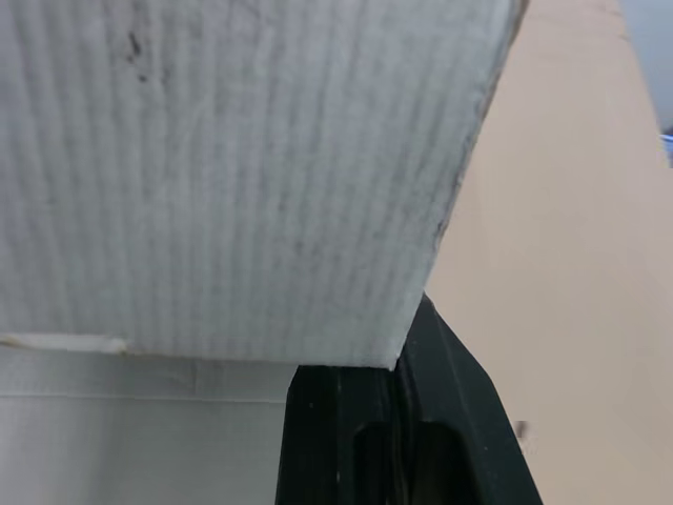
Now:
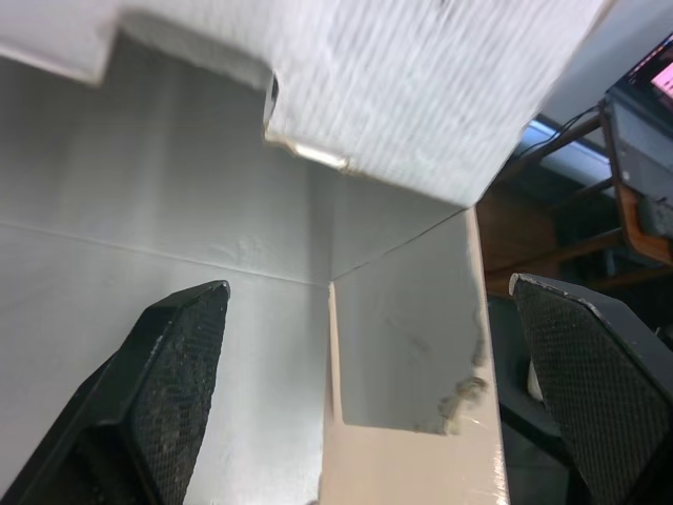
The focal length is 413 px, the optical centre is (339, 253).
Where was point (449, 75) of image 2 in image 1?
moved
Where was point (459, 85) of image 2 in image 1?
moved
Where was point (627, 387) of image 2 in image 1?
on the gripper
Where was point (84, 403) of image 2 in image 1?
on the gripper
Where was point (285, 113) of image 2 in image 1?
moved
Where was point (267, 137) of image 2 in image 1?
moved
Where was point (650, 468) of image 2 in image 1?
on the gripper
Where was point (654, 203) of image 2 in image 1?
out of view
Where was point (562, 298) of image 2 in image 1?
on the gripper
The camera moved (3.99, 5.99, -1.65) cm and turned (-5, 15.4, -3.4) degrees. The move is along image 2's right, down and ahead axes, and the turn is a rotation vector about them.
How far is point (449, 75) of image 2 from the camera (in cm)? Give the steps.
Match in image 1: it moved, so can't triangulate
Depth ≈ 7.2 cm
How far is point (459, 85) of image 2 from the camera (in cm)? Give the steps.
Match in image 1: it moved, so can't triangulate
Depth ≈ 7.4 cm
